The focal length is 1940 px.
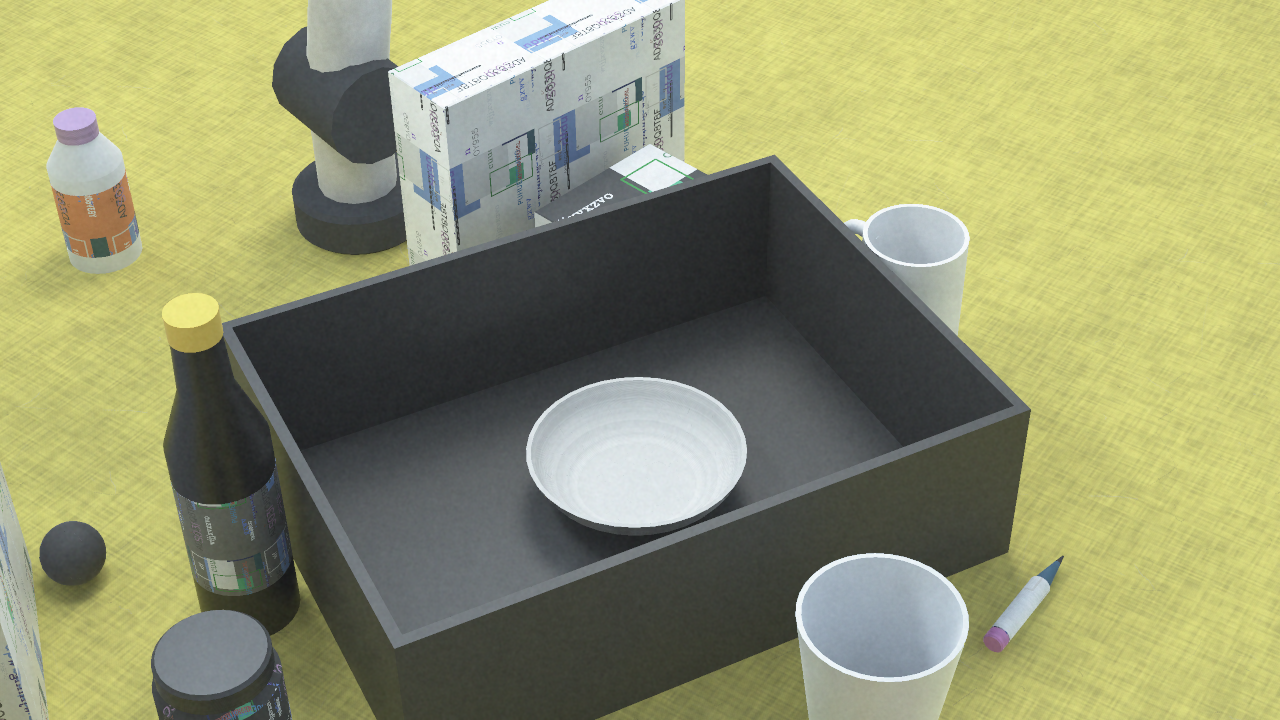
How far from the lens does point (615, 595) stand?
3.472 ft

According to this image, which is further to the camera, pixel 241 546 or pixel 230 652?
pixel 241 546

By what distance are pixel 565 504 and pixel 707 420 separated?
0.115 meters

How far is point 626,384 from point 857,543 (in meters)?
0.225

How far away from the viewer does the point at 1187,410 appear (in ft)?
4.309

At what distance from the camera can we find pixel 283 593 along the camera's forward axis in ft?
3.799

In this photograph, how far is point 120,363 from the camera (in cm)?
136.4

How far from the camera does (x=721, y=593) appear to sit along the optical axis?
3.614ft

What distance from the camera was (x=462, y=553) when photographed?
121.4cm

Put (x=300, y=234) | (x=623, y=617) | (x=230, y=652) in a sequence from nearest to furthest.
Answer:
(x=230, y=652), (x=623, y=617), (x=300, y=234)

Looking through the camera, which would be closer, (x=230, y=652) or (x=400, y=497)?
(x=230, y=652)

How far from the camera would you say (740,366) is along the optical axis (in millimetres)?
1349

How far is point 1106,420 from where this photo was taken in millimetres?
1307

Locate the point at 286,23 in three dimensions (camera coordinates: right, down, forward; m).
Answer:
(-0.314, -0.299, 1.720)

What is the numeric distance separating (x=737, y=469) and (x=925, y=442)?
0.501 feet

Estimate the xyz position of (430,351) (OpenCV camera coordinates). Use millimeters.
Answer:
(-140, -6, 1291)

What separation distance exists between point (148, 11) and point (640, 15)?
1.872 feet
